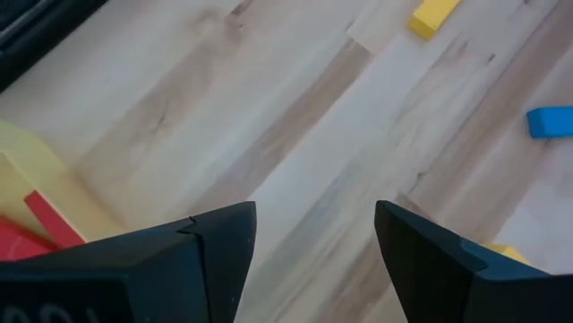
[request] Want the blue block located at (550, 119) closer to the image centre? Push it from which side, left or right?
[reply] right
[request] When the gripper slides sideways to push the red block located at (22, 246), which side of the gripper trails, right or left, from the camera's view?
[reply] right
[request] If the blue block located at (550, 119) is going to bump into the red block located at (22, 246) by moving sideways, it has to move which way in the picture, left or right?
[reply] left
